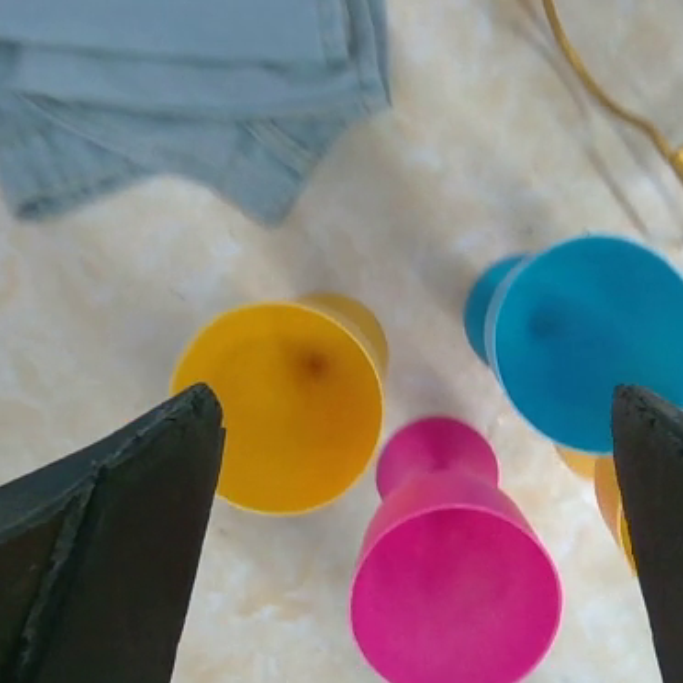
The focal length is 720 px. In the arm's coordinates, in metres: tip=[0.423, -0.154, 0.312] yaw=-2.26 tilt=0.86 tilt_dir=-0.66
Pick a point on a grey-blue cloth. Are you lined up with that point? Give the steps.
Grey-blue cloth: pixel (116, 28)
Going straight down, the gripper lands at: (441, 339)
Error right in the picture: about -0.174 m
Error up in the picture: about 0.172 m
Picture right, in the arm's axes = (cos(yaw), sin(yaw)) = (cos(-2.26), sin(-2.26)) = (-0.636, -0.772)
Picture up, in the arm's axes = (-sin(yaw), cos(yaw)) = (0.772, -0.636)
Move = error right * picture right + error up * picture up = -0.174 * (-0.636, -0.772) + 0.172 * (0.772, -0.636) = (0.243, 0.025) m
Goal = tip + move = (0.423, -0.154) + (0.243, 0.025) = (0.666, -0.129) m
Length of the move = sqrt(0.243^2 + 0.025^2) = 0.244 m
Lined up (within 0.02 m)? 0.244 >= 0.02, so no
